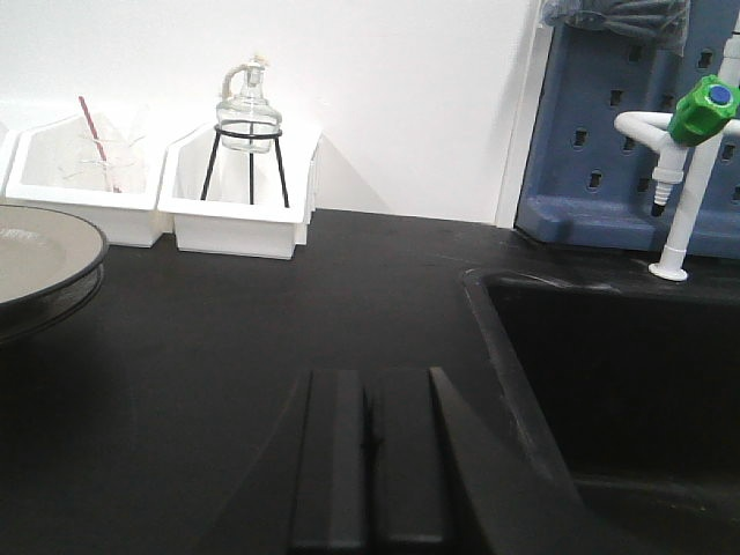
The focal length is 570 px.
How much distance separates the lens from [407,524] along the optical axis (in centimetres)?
7.5

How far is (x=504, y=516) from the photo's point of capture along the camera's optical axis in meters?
0.070

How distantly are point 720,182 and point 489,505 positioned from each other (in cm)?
87.3

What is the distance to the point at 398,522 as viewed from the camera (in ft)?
0.247

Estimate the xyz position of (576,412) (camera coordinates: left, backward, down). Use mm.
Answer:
(-256, -707, 186)

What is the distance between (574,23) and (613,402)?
459 millimetres

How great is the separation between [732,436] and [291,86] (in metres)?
0.728

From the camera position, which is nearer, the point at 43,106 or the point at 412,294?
the point at 412,294

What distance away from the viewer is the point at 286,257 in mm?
655

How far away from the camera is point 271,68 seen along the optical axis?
2.558ft

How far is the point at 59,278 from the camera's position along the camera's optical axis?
0.412 m

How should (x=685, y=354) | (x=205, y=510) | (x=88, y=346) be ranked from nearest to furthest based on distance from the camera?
(x=205, y=510)
(x=88, y=346)
(x=685, y=354)

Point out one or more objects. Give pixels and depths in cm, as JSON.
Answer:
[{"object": "green-capped tap", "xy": [694, 139], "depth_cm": 47.9}, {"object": "recessed sink", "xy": [613, 383], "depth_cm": 69.3}]

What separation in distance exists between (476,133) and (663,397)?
0.419 meters

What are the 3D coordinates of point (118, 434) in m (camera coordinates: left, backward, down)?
(0.161, -0.369, 0.111)

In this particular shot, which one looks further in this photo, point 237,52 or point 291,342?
point 237,52

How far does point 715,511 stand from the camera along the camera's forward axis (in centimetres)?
65.7

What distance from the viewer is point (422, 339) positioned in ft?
1.691
